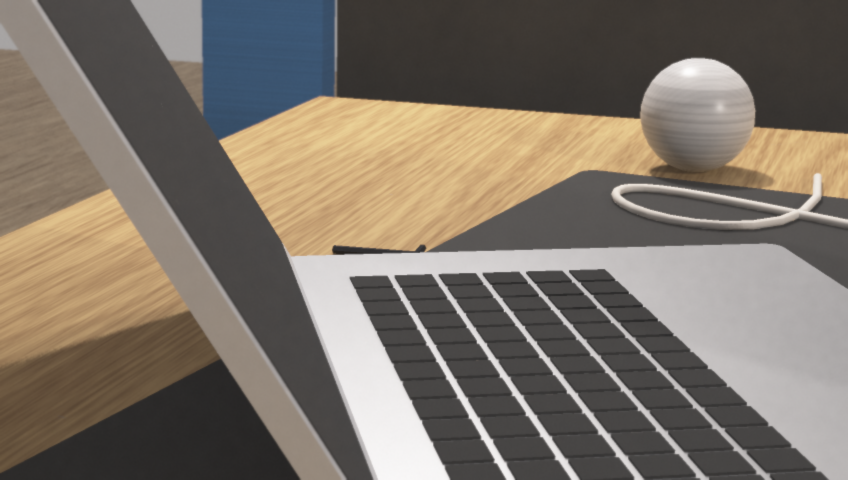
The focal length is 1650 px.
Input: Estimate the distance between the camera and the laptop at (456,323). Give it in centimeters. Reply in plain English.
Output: 63 cm or so.
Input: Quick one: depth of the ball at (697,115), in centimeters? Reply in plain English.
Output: That's 94 cm.
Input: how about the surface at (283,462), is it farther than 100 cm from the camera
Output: No
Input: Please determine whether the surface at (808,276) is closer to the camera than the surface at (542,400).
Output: No
